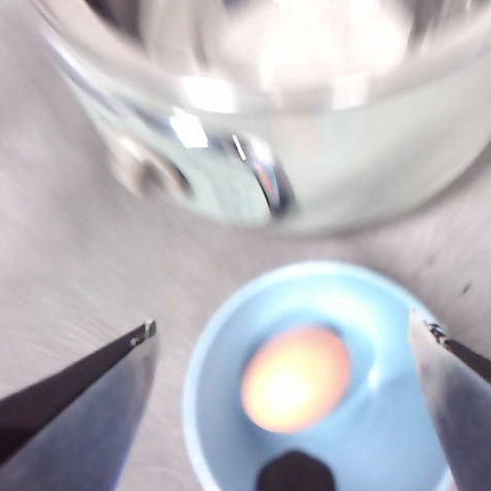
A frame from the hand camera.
### Drag the blue bowl @ 376,442 horizontally toward the nearest side edge of the frame. Which of its sides is at the front, left or right?
Right

### If only the left half of the picture were blacked out, would the blue bowl @ 376,442 be mostly blacked out too?
No

